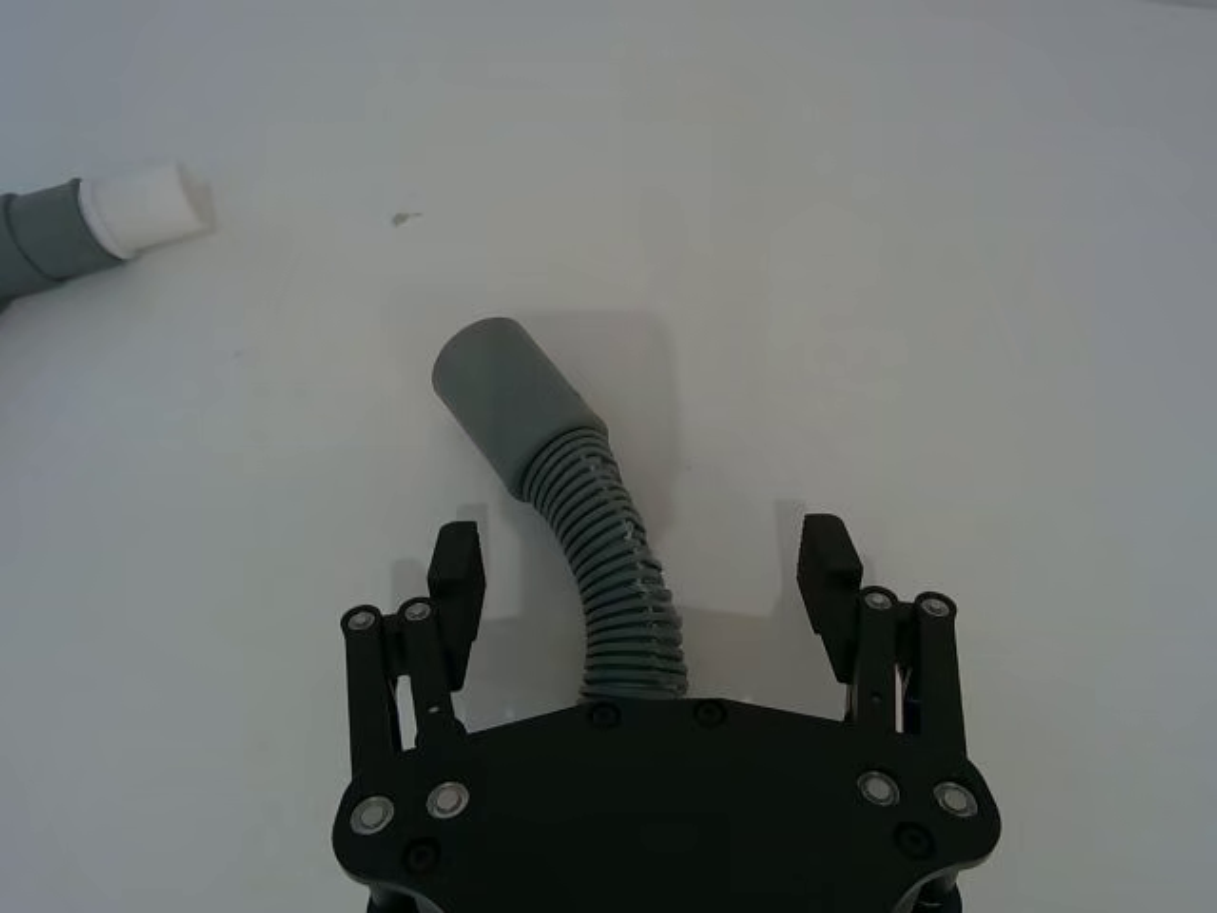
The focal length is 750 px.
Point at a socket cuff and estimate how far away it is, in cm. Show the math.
Pixel: (504, 404)
Edge pixels: (469, 436), (554, 366)
Size in pixels = sqrt((554 - 469)**2 + (436 - 366)**2) = 110 px
Actual size ~ 2.6 cm
Depth = focal length * actual size / size in pixels = 750 * 2.6 / 110 = 17.7 cm
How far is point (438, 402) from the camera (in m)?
0.200
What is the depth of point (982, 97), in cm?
23.0
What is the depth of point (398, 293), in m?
0.214
